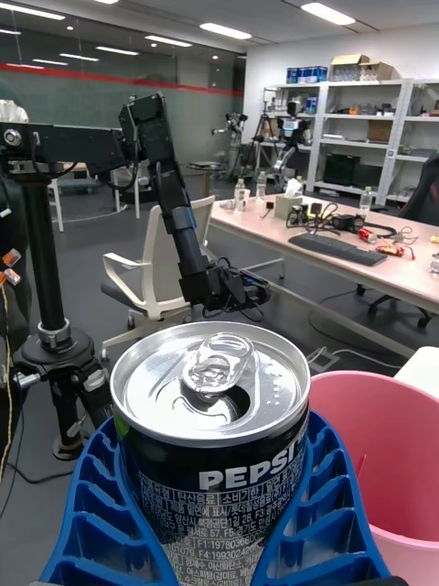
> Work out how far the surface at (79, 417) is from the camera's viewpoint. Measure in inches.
about 24.6 in
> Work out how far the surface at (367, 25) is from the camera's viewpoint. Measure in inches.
about 229.9 in
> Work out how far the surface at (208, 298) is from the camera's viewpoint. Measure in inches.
about 18.4 in
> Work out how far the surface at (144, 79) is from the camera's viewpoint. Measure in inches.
about 269.5 in
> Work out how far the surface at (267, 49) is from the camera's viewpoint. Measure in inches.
about 284.4 in
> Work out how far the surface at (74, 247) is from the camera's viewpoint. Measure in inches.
about 150.6 in
